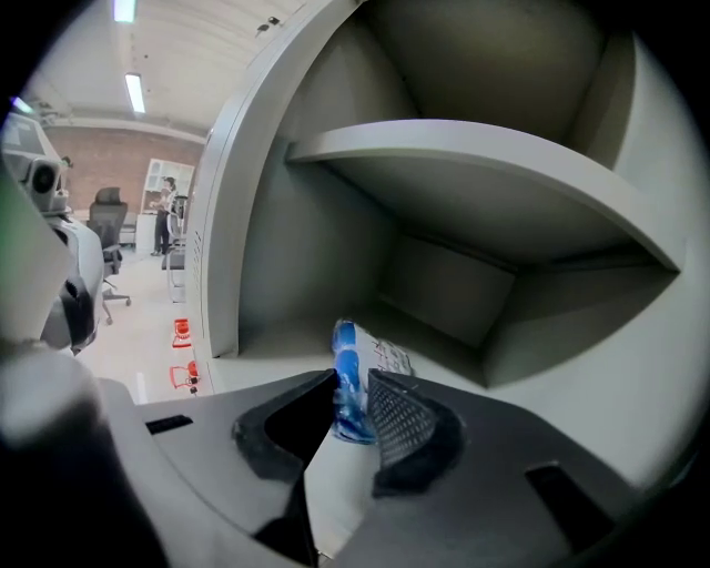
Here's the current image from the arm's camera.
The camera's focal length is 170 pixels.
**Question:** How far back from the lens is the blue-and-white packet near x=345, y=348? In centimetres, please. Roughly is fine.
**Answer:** I'd say 13 centimetres.

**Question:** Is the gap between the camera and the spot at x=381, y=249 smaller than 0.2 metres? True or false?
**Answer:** false

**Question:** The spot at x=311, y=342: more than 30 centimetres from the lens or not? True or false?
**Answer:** false

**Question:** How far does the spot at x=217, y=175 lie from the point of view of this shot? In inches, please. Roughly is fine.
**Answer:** The camera is 4 inches from the spot at x=217, y=175.

